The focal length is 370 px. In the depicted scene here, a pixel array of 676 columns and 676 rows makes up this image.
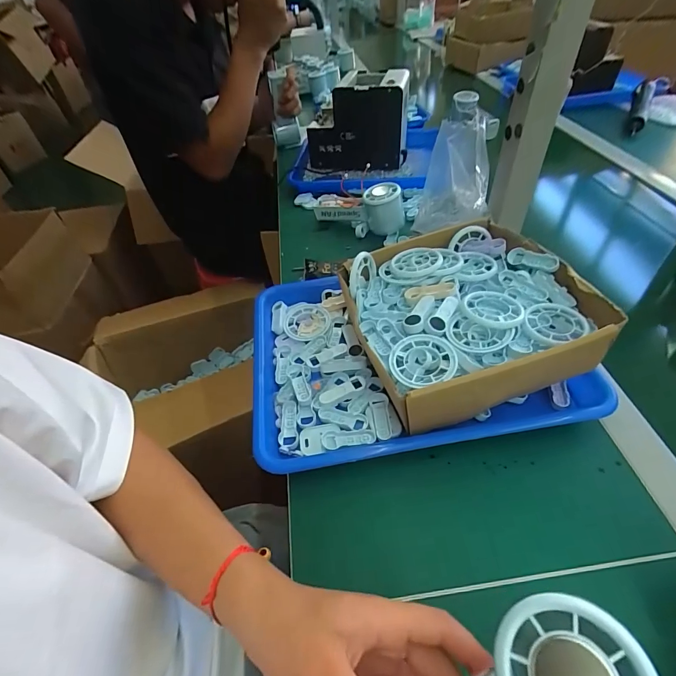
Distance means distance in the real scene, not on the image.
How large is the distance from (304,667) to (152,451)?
19.8 cm

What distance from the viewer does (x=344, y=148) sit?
0.717 metres

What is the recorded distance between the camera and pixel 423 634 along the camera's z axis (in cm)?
20.1

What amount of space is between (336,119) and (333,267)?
0.365 meters

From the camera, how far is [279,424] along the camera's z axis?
0.373 metres

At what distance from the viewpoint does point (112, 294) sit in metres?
1.267

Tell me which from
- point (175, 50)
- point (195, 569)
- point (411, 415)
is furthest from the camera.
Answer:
point (175, 50)

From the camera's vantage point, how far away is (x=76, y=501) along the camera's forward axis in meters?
0.237

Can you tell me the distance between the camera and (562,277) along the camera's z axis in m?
0.369

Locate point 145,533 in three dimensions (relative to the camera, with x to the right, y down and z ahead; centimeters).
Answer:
(-13.6, 13.8, 26.4)

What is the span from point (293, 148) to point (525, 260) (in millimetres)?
700

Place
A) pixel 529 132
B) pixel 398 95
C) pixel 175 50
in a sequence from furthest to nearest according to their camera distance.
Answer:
pixel 175 50
pixel 398 95
pixel 529 132

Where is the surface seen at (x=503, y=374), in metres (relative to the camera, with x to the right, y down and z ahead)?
(0.132, 0.029, 0.299)

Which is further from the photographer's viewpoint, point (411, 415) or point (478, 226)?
point (478, 226)

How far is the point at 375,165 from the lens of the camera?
720mm

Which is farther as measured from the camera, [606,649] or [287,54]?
[287,54]

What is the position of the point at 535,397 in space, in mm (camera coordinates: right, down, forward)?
(191, 58, 361)

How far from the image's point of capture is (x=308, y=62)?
1168mm

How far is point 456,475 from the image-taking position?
0.336m

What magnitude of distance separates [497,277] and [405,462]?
209 mm

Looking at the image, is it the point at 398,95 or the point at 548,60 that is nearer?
the point at 548,60

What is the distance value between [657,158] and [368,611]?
3.398ft

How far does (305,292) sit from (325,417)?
0.606 ft
